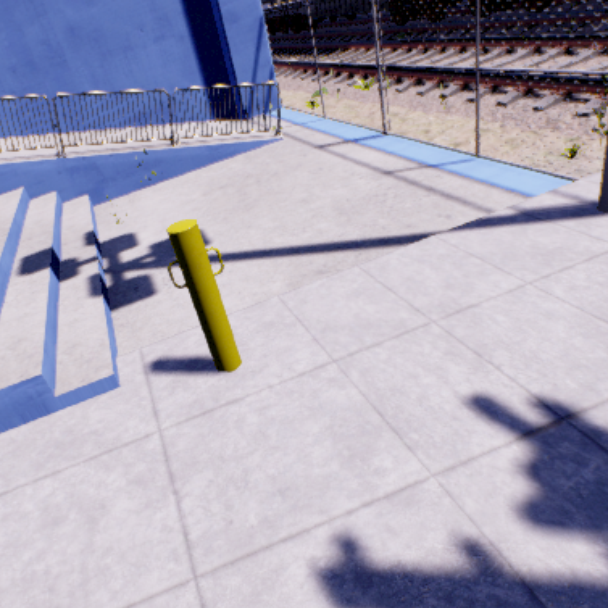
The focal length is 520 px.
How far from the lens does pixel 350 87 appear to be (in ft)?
43.2

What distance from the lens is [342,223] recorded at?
631 cm

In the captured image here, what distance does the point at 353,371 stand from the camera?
3.71 metres

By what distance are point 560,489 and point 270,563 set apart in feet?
4.83

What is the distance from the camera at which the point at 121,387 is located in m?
4.06

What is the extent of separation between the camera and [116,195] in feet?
31.6

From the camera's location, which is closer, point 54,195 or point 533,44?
point 54,195

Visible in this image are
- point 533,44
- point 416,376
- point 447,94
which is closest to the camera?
point 416,376

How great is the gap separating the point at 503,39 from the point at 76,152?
9090mm

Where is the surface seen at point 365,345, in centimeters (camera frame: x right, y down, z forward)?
(44, 34, 395)

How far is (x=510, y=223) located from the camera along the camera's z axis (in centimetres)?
521

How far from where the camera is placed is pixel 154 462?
325 cm

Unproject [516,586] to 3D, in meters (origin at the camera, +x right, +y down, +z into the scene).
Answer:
(0.90, 1.22, 2.24)

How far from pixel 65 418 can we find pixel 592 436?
354 centimetres

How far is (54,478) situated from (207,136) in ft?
26.7

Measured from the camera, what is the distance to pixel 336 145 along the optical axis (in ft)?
30.3

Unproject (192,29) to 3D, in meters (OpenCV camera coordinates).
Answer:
(-2.64, -6.19, 12.28)

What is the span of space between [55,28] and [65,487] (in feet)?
37.2

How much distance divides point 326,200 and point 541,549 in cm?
535

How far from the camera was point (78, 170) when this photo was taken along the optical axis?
920 cm

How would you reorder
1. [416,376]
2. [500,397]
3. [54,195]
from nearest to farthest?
[500,397] < [416,376] < [54,195]

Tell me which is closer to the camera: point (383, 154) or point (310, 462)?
point (310, 462)

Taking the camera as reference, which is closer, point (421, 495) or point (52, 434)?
point (421, 495)
